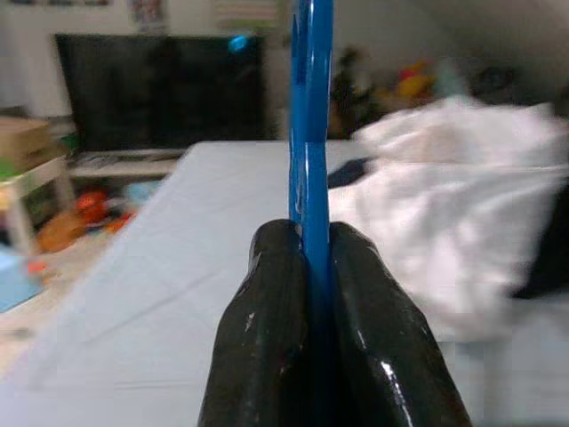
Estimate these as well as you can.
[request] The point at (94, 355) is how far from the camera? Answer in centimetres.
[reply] About 26 centimetres from the camera.
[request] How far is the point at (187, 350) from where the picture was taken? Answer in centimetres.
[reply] I'd estimate 27 centimetres.
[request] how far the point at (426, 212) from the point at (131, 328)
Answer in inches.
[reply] About 11 inches.
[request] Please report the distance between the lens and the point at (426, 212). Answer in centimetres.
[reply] Looks like 35 centimetres.
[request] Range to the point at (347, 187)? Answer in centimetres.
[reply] The point at (347, 187) sits about 43 centimetres away.
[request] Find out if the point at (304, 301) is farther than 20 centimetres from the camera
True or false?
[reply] False
